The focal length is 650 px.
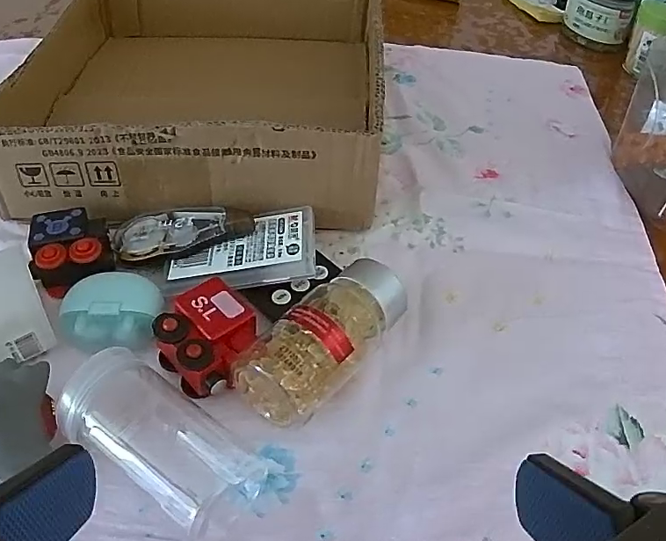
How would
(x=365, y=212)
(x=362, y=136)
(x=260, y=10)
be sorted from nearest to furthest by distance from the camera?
1. (x=362, y=136)
2. (x=365, y=212)
3. (x=260, y=10)

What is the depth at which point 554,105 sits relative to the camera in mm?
533

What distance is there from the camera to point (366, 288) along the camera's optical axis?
329 mm

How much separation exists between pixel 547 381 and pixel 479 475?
7.3cm

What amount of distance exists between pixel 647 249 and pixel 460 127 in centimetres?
17.3

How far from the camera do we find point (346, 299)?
32.1cm

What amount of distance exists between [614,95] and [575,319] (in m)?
0.297

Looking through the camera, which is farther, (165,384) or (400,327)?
(400,327)

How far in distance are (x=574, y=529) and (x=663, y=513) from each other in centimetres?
2.6

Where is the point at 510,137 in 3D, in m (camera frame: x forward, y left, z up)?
(0.496, -0.139, 0.105)

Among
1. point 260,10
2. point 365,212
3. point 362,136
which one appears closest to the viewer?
point 362,136

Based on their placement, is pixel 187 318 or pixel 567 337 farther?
pixel 567 337

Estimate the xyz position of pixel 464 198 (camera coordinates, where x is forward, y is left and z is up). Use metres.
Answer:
(0.440, -0.090, 0.049)

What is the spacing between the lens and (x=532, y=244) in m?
0.414

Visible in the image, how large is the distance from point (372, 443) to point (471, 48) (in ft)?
1.413

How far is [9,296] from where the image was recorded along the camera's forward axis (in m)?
0.316

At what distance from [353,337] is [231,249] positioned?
98mm

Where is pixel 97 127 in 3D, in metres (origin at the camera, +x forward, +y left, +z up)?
(0.350, 0.133, 0.082)

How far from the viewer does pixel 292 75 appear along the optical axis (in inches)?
20.38

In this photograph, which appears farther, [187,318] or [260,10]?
[260,10]

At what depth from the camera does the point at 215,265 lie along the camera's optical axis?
361 millimetres

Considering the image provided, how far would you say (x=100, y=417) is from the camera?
0.307 metres

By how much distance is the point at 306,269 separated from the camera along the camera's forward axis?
0.354 m
